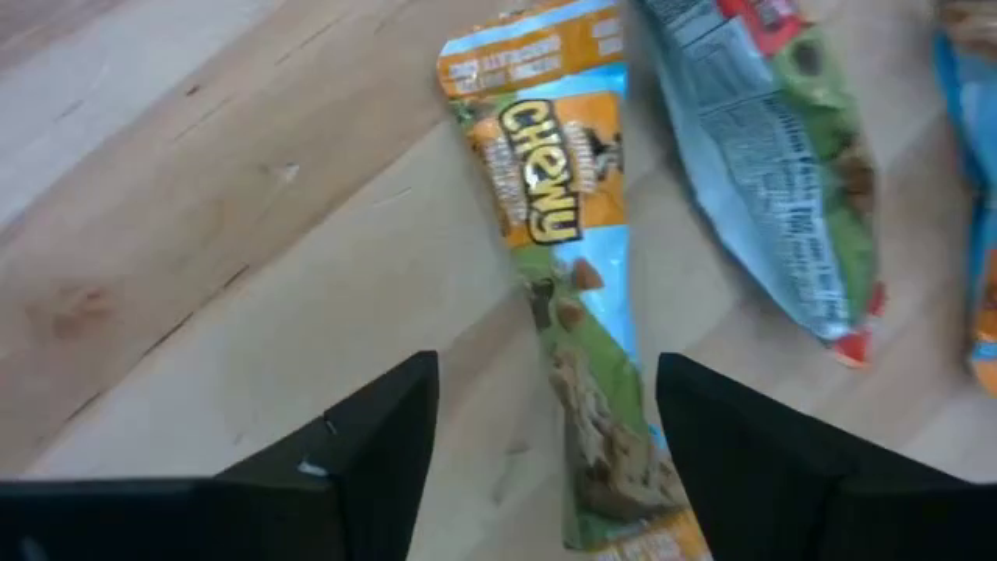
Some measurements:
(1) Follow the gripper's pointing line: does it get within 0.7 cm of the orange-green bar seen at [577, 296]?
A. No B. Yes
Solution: A
